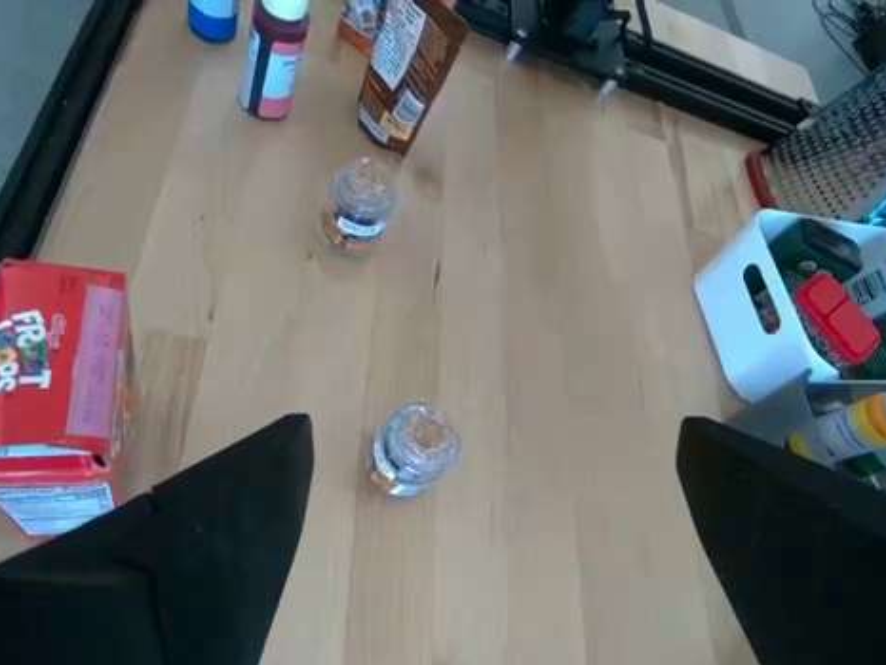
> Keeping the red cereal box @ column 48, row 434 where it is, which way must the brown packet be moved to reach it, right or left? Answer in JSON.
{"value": "left"}
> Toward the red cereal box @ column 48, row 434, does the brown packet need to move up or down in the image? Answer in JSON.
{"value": "down"}
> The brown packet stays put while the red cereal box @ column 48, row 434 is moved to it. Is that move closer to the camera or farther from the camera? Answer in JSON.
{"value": "farther"}
